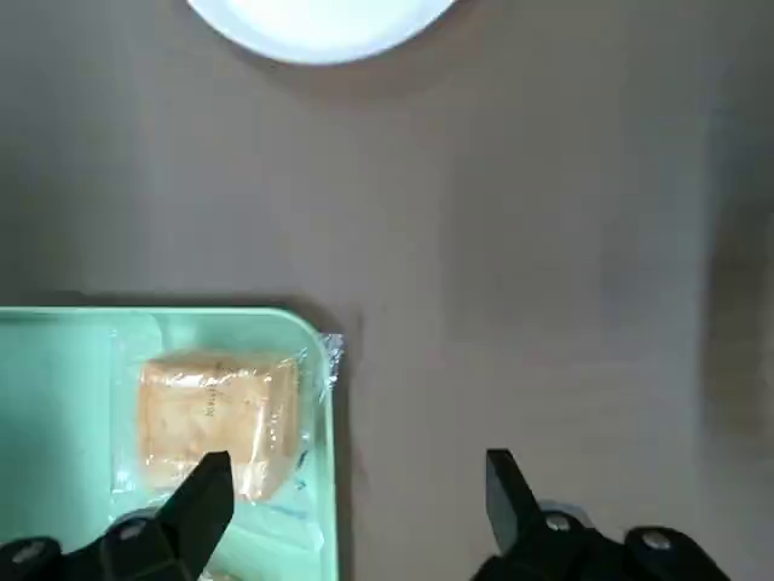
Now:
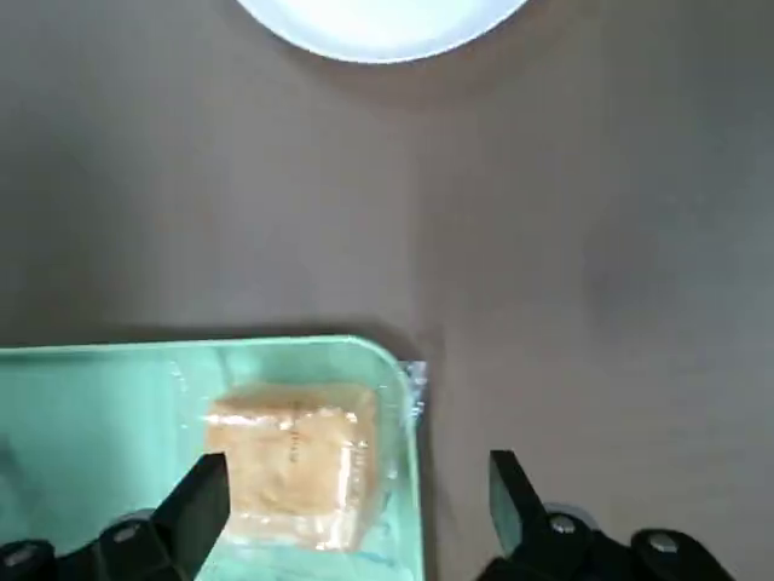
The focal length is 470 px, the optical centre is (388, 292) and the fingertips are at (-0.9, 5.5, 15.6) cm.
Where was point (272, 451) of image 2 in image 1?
[194, 406]
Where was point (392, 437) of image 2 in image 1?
[308, 401]
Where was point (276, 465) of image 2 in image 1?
[197, 419]
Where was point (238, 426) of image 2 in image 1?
[167, 384]
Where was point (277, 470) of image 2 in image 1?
[198, 423]
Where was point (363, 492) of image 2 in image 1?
[280, 449]
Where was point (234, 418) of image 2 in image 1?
[163, 376]
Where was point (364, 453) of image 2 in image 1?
[281, 413]
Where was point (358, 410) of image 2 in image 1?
[274, 372]
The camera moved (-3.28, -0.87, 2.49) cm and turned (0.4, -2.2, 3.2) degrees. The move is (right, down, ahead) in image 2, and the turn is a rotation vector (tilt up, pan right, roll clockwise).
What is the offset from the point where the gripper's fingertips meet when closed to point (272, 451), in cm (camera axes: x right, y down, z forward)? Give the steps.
Match in image 1: (194, 406)
Lens distortion: small
Without the rotation = (194, 406) rotated by (-0.4, 2.2, -3.2) degrees = (221, 418)
Parallax in x = 221 - 272 = -51 px
Pixels from centre = 221 - 388 = -167 px
Depth = (focal length * move right - pixels from centre * move ahead) / parallax = (470 * (-3.28) - (-167) * 2.49) / (-51) = (-1541.6 - (-415.83)) / (-51) = -1125.77 / (-51) = 22.1 cm
Right of the camera = (x - centre x) * depth / focal length = (272 - 388) * 22.1 / 470 = -5.5 cm
Down from the camera = (y - centre y) * depth / focal length = (451 - 292) * 22.1 / 470 = 7.5 cm
Offset = (right, down, depth) - fingertips = (-5.5, 7.5, 22.1) - (-0.9, 5.5, 15.6) = (-4.6, 2.0, 6.5) cm
If I closed now, would that point be between the fingertips? no
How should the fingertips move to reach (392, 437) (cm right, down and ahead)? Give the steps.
Match in image 1: (308, 401)
Lens distortion: small
Without the rotation = (308, 401) rotated by (-0.4, 2.2, -3.2) degrees = (333, 408)
Parallax in x = 333 - 392 = -59 px
Pixels from centre = 333 - 388 = -55 px
Depth = (focal length * move right - pixels from centre * move ahead) / parallax = (470 * (-3.28) - (-55) * 2.49) / (-59) = (-1541.6 - (-136.95)) / (-59) = -1404.65 / (-59) = 23.8 cm
Right of the camera = (x - centre x) * depth / focal length = (392 - 388) * 23.8 / 470 = 0.2 cm
Down from the camera = (y - centre y) * depth / focal length = (437 - 292) * 23.8 / 470 = 7.3 cm
Offset = (right, down, depth) - fingertips = (0.2, 7.3, 23.8) - (-0.9, 5.5, 15.6) = (1.1, 1.8, 8.2) cm
If I closed now, would that point be between the fingertips? no
